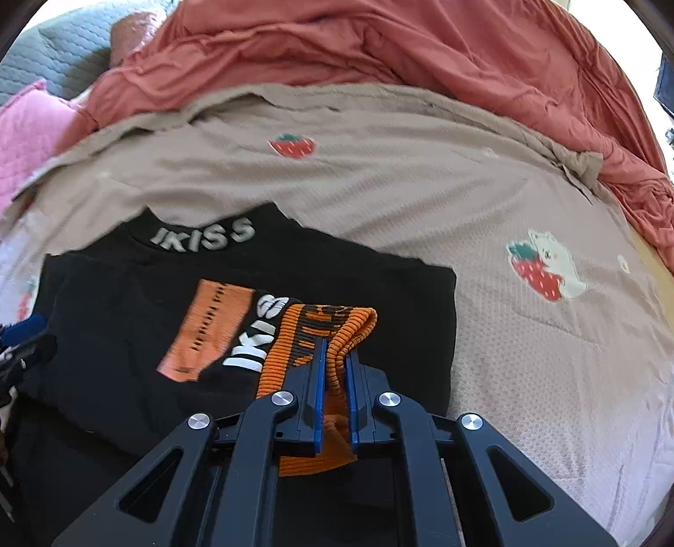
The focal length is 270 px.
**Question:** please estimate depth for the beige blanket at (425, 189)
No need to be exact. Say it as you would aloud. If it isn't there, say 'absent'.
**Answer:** twenty-five centimetres

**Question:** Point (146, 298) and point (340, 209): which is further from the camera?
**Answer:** point (340, 209)

